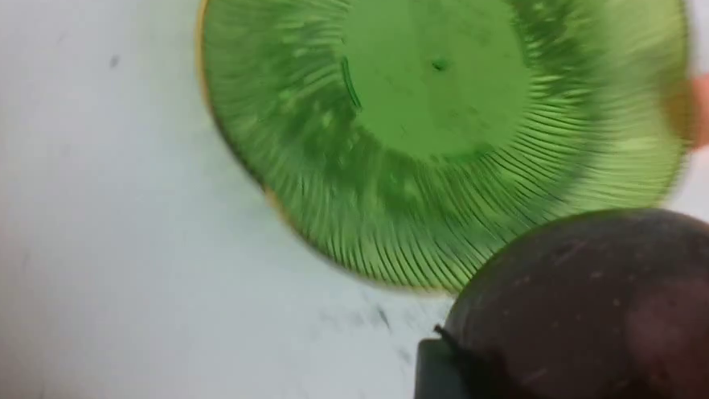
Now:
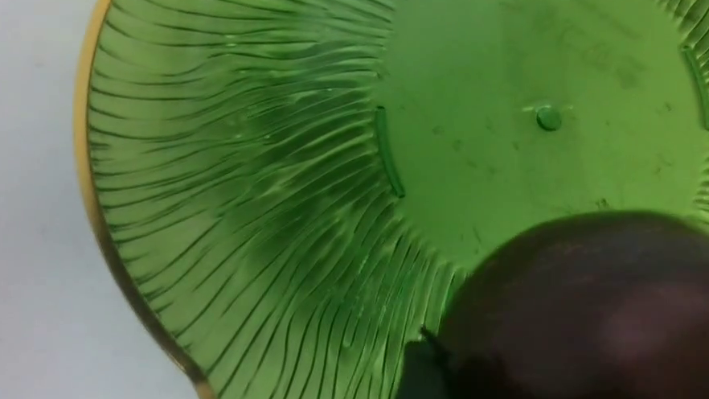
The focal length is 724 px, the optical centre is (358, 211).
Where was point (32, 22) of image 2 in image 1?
[147, 8]
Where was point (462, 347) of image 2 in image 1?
on the gripper
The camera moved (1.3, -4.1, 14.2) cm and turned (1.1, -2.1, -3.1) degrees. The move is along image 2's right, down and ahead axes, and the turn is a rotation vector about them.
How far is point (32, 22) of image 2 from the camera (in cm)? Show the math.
In image 1: (147, 8)
Lens distortion: small
With the camera's turn undone = (147, 8) rotated by (-1.1, 2.1, 3.1) degrees = (187, 15)
Parallax in x = 187 − 32 = 155 px
Pixels from centre = 187 − 358 = -171 px
Depth = (focal length × move right − pixels from centre × move ahead) / parallax = (724 × 1.3 − (-171) × 14.2) / 155 = (941.2 − (-2428.2)) / 155 = 3369.4 / 155 = 21.7 cm
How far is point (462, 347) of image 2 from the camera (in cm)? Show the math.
In image 1: it moves with the camera, so can't triangulate
Estimated depth ≈ 11.0 cm
